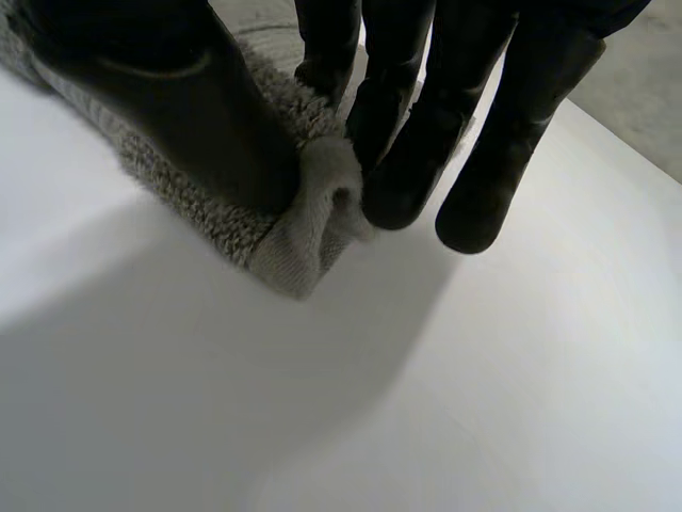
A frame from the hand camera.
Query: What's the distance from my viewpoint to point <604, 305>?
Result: ~29.4 cm
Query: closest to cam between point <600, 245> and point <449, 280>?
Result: point <449, 280>
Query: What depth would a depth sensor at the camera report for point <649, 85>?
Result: ~48.7 cm
